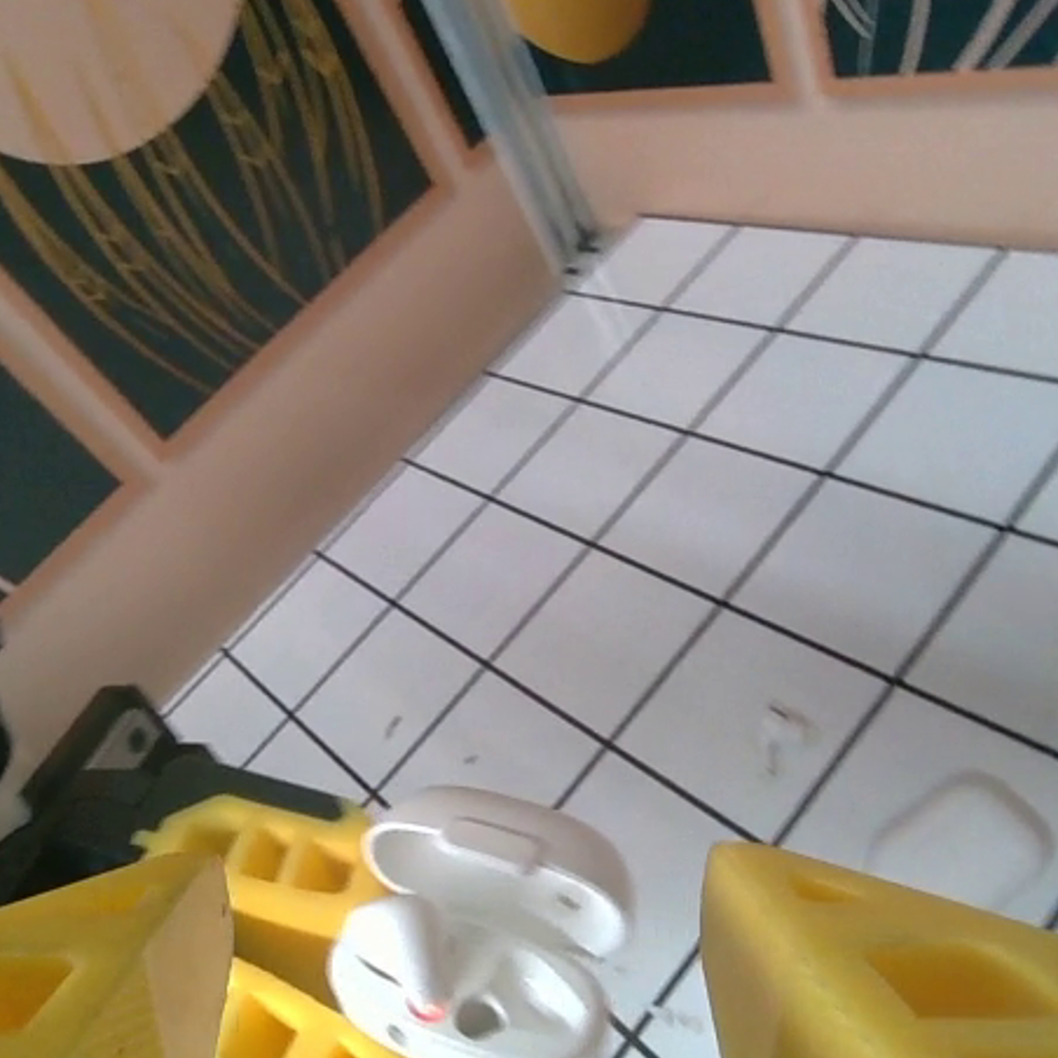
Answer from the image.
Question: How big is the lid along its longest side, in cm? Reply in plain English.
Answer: It's about 4.2 cm long.

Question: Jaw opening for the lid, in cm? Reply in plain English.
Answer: Just about 2.0 cm.

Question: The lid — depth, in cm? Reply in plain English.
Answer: Approximately 14.1 cm.

